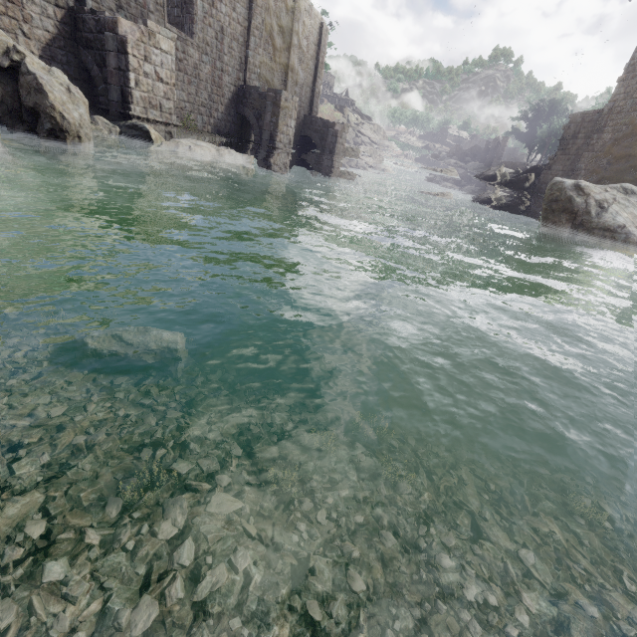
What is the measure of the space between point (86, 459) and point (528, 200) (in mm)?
31212

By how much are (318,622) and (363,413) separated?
2063 mm

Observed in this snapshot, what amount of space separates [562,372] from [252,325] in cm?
564

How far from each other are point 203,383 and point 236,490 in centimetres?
136

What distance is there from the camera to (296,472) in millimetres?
2959

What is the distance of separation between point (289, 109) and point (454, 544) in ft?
76.3

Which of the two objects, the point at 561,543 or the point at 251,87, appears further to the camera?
the point at 251,87

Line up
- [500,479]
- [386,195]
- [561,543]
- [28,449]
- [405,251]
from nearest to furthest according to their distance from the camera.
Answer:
[28,449], [561,543], [500,479], [405,251], [386,195]

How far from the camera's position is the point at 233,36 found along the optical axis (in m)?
18.4

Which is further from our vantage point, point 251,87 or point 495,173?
point 495,173

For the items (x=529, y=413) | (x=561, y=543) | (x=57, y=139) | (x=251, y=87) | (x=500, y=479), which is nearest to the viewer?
(x=561, y=543)

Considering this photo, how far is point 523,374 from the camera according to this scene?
561 centimetres

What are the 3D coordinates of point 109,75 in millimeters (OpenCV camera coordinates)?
(-7585, -8852, 11586)

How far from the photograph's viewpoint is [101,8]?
12.1 m

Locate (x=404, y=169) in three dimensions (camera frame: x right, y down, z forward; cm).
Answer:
(1109, -1917, 4103)

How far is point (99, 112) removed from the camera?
41.9 feet

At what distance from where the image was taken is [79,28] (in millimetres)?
11766

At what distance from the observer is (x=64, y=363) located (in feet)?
11.2

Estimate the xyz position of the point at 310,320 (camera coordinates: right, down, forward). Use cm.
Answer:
(-15, 4, 562)

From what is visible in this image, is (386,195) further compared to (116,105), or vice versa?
(386,195)

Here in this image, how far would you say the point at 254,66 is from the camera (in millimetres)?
20422

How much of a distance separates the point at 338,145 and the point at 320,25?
8.95 meters

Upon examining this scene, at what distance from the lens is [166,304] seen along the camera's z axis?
4.81 metres
